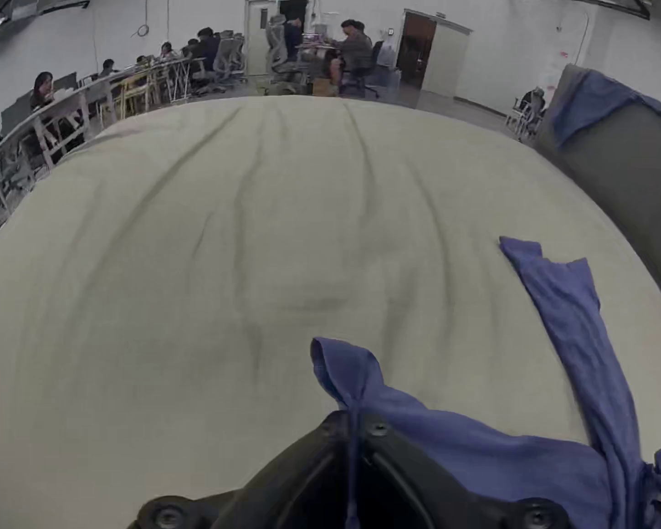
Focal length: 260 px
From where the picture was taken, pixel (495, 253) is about 30.2 cm away.
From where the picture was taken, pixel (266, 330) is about 20.6 cm away.
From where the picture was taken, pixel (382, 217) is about 32.6 cm away.
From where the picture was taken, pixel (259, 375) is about 18.0 cm away.
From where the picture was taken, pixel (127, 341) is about 18.4 cm away.
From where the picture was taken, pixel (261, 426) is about 15.3 cm away.
